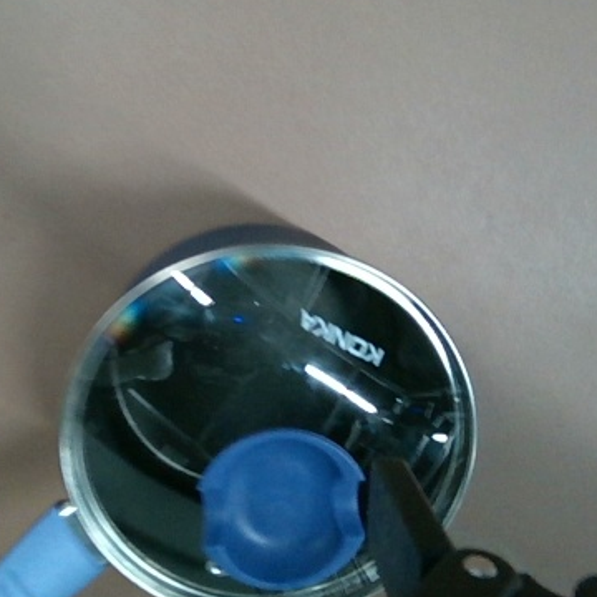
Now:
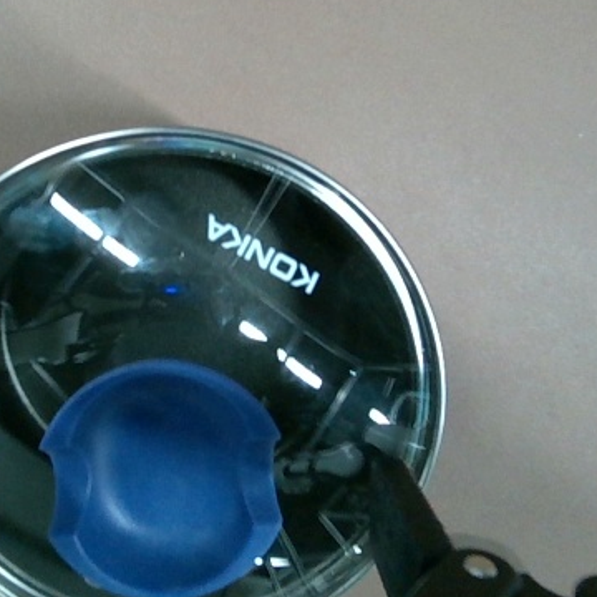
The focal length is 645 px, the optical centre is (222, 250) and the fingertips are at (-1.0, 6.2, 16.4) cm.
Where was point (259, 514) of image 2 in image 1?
[348, 530]
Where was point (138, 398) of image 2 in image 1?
[261, 456]
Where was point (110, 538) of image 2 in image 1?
[244, 547]
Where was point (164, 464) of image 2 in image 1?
[279, 498]
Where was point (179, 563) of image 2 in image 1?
[293, 562]
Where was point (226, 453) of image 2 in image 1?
[323, 489]
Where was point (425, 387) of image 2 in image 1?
[459, 408]
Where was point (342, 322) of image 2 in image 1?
[392, 365]
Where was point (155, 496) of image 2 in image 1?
[274, 519]
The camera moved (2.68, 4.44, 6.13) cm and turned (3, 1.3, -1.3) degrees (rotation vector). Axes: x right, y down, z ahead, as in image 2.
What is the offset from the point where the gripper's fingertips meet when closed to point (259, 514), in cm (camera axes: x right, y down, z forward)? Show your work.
In image 1: (348, 530)
Lens distortion: small
With the camera's turn undone = (348, 530) rotated by (-3, -1.3, 1.3) degrees = (329, 573)
Shift in x = 329 − 259 = 70 px
Pixels from centre = 329 − 222 = 107 px
Depth = (focal length × move right − pixels from centre × move ahead) / shift = (645 × 2.68 − 107 × 6.13) / 70 = (1728.6 − 655.91) / 70 = 1072.69 / 70 = 15.3 cm
Right of the camera = (x − centre x) × depth / focal length = (259 − 222) × 15.3 / 645 = 0.9 cm
Down from the camera = (y − centre y) × depth / focal length = (514 − 250) × 15.3 / 645 = 6.3 cm
Offset = (right, down, depth) − fingertips = (0.9, 6.3, 15.3) − (-1.0, 6.2, 16.4) = (1.9, 0.1, -1.1) cm
Would closing now pinch that exact spot? yes
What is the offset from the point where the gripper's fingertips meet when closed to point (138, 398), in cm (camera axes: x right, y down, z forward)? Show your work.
In image 1: (261, 456)
Lens distortion: small
With the camera's turn undone = (261, 456) rotated by (-3, -1.3, 1.3) degrees = (242, 494)
Shift in x = 242 − 138 = 104 px
Pixels from centre = 242 − 222 = 20 px
Depth = (focal length × move right − pixels from centre × move ahead) / shift = (645 × 2.68 − 20 × 6.13) / 104 = (1728.6 − 122.6) / 104 = 1606 / 104 = 15.4 cm
Right of the camera = (x − centre x) × depth / focal length = (138 − 222) × 15.4 / 645 = -2.0 cm
Down from the camera = (y − centre y) × depth / focal length = (398 − 250) × 15.4 / 645 = 3.5 cm
Offset = (right, down, depth) − fingertips = (-2.0, 3.5, 15.4) − (-1.0, 6.2, 16.4) = (-1.0, -2.7, -1.0) cm
Would closing now pinch that exact spot? no
